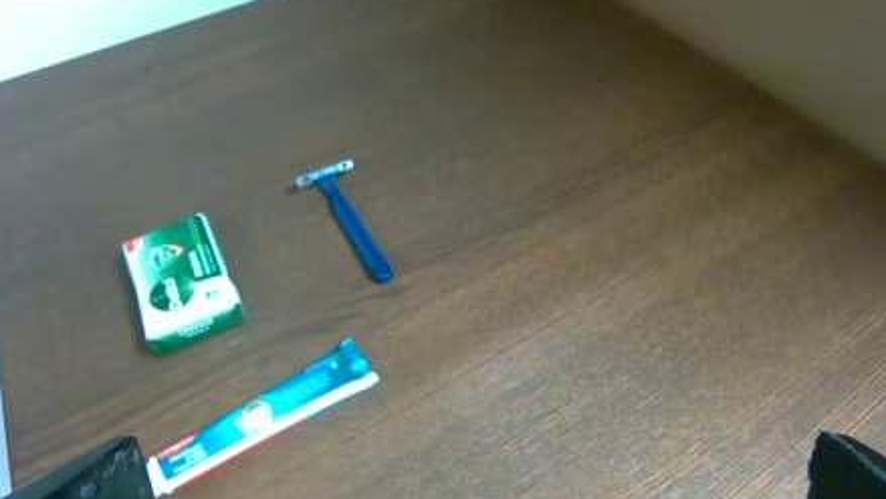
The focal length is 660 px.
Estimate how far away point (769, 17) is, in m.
0.553
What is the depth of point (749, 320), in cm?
41.6
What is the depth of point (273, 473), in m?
0.355
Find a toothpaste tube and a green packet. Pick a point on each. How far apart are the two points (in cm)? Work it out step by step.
Toothpaste tube: pixel (340, 376), depth ≈ 38.4 cm
Green packet: pixel (188, 297), depth ≈ 40.2 cm
Difference in the image plane ≈ 10.6 cm
Depth difference = 40.2 - 38.4 = 1.8 cm
Straight-line distance = sqrt(difference in the image plane^2 + depth difference^2) = sqrt(10.6^2 + 1.8^2) = 10.8 cm
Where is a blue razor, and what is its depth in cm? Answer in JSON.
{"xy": [321, 176], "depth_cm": 50.0}
